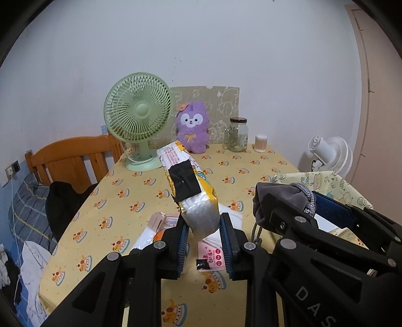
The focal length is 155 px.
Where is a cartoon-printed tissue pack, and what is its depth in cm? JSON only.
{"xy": [187, 181], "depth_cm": 10.1}
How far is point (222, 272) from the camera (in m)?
0.204
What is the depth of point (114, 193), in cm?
38.6
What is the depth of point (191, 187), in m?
0.097
